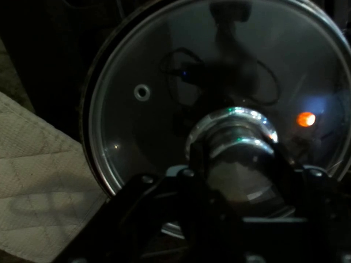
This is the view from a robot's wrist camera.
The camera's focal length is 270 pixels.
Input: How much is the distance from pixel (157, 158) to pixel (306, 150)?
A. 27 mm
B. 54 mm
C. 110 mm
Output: C
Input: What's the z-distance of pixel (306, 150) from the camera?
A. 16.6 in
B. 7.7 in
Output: B
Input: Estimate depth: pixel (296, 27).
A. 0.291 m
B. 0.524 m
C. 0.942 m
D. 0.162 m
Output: D
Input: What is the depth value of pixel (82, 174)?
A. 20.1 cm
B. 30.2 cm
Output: B
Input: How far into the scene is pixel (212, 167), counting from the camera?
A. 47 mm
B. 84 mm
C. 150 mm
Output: C
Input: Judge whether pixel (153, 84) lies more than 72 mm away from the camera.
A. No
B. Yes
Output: B
